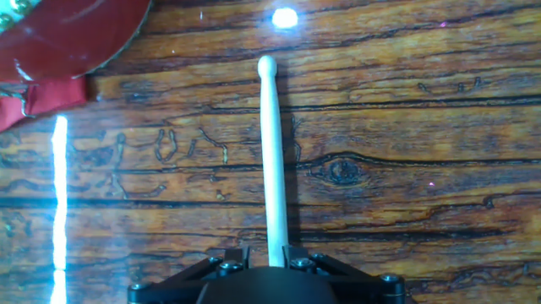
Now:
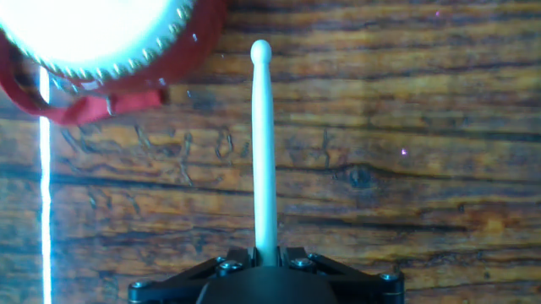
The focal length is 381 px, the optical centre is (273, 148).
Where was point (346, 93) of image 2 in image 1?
[314, 64]
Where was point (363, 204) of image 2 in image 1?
[352, 208]
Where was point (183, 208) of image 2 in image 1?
[117, 229]
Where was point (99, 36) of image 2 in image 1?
out of view
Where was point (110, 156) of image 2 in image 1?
[29, 170]
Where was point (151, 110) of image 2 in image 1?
[76, 109]
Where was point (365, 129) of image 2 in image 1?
[344, 108]
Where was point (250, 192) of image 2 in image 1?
[202, 203]
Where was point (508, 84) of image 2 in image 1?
[526, 32]
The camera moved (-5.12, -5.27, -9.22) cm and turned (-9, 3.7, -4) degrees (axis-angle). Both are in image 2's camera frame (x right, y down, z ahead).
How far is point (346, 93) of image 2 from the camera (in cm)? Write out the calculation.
In image 1: (314, 64)
Lens distortion: small
With the camera's turn undone = (314, 64) rotated by (9, -3.7, 4) degrees = (299, 2)
Parallax in y = 2 - 93 = -91 px
Pixels from centre = 2 - 148 = -146 px
Depth = (focal length * move down - pixels from centre * move ahead) / parallax = (381 * (-5.27) - (-146) * (-9.22)) / (-91) = (-2007.87 - 1346.12) / (-91) = -3353.99 / (-91) = 36.9 cm
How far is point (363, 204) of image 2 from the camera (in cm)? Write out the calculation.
In image 1: (352, 208)
Lens distortion: small
With the camera's turn undone = (352, 208) rotated by (9, -3.7, 4) degrees = (324, 152)
Parallax in y = 152 - 204 = -52 px
Pixels from centre = 152 - 148 = 4 px
Depth = (focal length * move down - pixels from centre * move ahead) / parallax = (381 * (-5.27) - 4 * (-9.22)) / (-52) = (-2007.87 - (-36.88)) / (-52) = -1970.99 / (-52) = 37.9 cm
